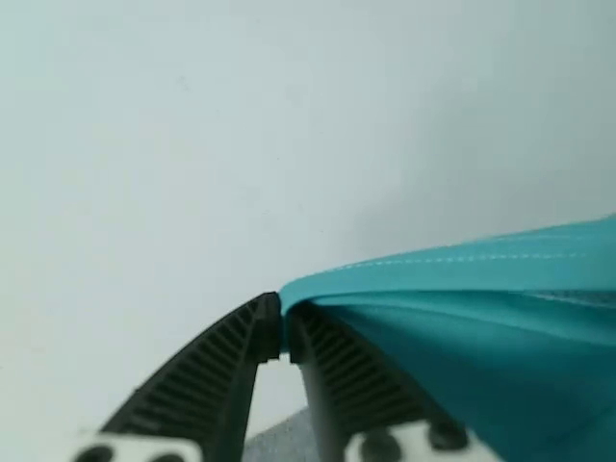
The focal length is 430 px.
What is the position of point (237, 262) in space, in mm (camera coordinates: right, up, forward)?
(-43, -19, 269)

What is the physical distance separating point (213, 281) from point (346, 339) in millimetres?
177

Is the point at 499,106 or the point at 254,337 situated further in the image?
the point at 499,106

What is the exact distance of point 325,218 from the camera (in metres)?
0.27

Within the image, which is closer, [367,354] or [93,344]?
[367,354]

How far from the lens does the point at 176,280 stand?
0.877 feet

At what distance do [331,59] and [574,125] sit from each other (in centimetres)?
16.1

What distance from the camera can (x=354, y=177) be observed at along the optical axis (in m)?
0.26

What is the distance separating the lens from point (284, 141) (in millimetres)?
235

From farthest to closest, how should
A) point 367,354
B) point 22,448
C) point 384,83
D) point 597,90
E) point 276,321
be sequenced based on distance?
1. point 22,448
2. point 597,90
3. point 384,83
4. point 276,321
5. point 367,354

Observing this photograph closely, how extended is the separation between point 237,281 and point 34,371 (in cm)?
14.2

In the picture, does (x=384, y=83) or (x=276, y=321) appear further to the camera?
(x=384, y=83)

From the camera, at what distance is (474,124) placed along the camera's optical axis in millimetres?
254

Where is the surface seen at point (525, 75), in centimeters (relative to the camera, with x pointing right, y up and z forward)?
(12.2, 8.8, 24.4)

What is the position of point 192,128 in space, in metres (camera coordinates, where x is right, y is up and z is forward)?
(-0.059, 0.053, 0.224)

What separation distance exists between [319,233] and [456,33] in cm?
13.3

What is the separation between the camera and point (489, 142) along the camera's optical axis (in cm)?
26.3

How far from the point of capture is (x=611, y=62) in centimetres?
25.1

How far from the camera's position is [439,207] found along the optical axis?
27.9 centimetres

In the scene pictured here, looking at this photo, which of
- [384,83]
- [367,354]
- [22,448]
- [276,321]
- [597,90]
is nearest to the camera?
[367,354]

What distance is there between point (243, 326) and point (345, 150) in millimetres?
154

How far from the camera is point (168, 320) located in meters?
0.28

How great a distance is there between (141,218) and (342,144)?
119 mm
